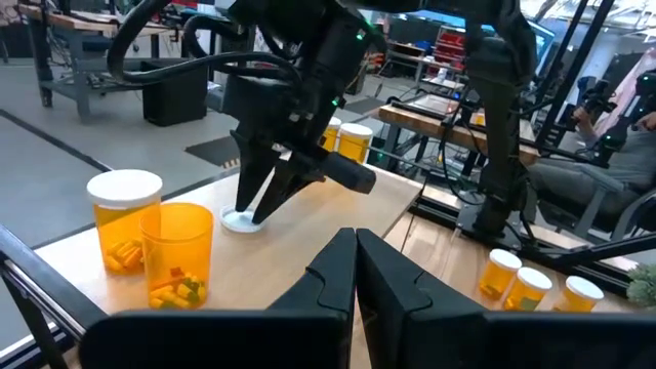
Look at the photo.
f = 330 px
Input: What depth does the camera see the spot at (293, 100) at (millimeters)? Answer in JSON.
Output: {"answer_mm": 276}
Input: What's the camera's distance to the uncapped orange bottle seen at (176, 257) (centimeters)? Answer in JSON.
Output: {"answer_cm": 20.4}
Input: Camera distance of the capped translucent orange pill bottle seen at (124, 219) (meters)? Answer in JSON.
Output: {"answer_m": 0.218}
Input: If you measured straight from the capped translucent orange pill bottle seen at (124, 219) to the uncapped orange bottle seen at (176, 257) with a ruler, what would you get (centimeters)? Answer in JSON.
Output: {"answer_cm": 4.9}
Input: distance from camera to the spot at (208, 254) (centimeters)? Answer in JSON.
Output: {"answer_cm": 21.7}
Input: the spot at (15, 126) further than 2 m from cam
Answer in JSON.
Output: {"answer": true}
